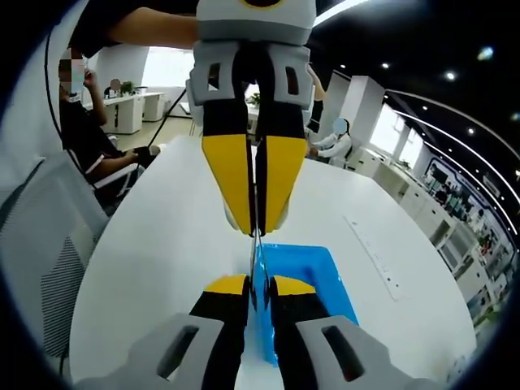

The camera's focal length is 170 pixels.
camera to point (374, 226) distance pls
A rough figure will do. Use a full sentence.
Seen from the camera, point (374, 226) lies at a depth of 0.48 m.
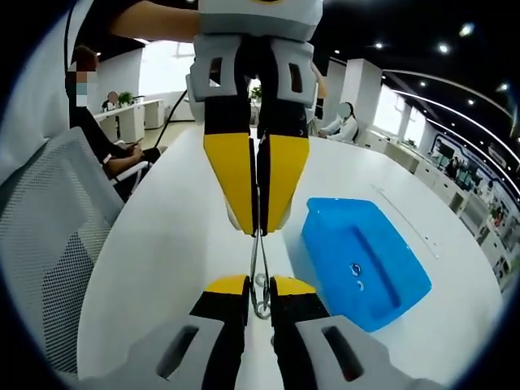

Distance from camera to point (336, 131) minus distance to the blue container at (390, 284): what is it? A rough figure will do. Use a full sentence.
The depth of point (336, 131) exceeds that of the blue container at (390, 284) by 1.89 m.
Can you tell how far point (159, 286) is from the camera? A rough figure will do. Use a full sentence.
The camera depth at point (159, 286) is 0.13 m.
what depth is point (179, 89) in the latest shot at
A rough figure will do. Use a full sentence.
The depth of point (179, 89) in the latest shot is 3.41 m.
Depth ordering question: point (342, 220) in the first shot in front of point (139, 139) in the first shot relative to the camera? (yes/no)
yes
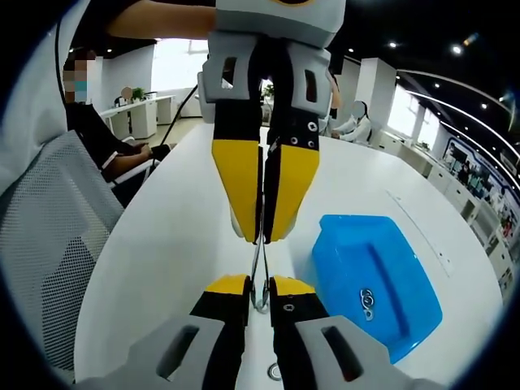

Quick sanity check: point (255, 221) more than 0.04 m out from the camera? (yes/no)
yes
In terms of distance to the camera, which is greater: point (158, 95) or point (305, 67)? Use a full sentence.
Of the pair point (158, 95) and point (305, 67), the one farther out is point (158, 95).
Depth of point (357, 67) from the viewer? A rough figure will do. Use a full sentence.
Point (357, 67) appears at a camera distance of 3.10 m.
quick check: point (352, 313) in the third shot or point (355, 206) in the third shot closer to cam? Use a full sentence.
Between point (352, 313) in the third shot and point (355, 206) in the third shot, the lens is nearest to point (352, 313) in the third shot.
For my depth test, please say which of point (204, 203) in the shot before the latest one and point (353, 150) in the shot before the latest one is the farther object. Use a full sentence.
Of point (204, 203) in the shot before the latest one and point (353, 150) in the shot before the latest one, the camera is farther from point (353, 150) in the shot before the latest one.
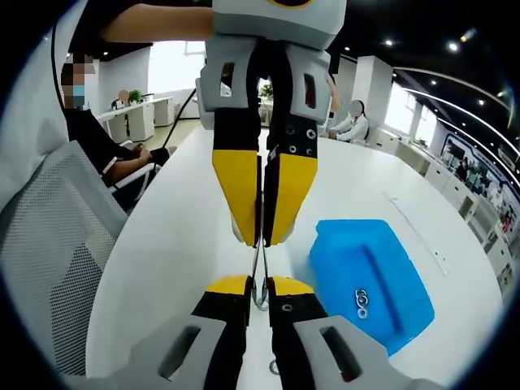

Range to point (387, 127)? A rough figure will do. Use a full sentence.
The distance between the lens and point (387, 127) is 3.52 m.
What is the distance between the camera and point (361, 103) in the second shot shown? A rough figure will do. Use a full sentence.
The distance between the camera and point (361, 103) in the second shot shown comes out to 3.24 m.
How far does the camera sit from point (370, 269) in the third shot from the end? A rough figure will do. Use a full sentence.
The camera depth at point (370, 269) in the third shot from the end is 0.18 m.
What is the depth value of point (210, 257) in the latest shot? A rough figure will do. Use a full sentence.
Point (210, 257) in the latest shot is at a depth of 0.19 m.
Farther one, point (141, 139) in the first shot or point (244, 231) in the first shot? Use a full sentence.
Checking point (141, 139) in the first shot against point (244, 231) in the first shot, the farther from the camera turns out to be point (141, 139) in the first shot.
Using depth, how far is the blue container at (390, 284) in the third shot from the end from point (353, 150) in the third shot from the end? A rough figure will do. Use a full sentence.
The 3D distance between the blue container at (390, 284) in the third shot from the end and point (353, 150) in the third shot from the end comes to 0.73 m.
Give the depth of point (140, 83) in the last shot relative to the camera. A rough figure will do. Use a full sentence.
The distance from the camera to point (140, 83) in the last shot is 2.97 m.
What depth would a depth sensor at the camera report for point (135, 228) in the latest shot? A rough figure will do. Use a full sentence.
Looking through the camera, point (135, 228) in the latest shot is about 0.20 m away.
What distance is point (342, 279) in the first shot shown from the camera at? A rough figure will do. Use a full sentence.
Along the camera's viewing axis, point (342, 279) in the first shot shown is 0.28 m out.
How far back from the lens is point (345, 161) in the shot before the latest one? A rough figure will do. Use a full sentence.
The z-distance from the camera to point (345, 161) in the shot before the latest one is 0.50 m.
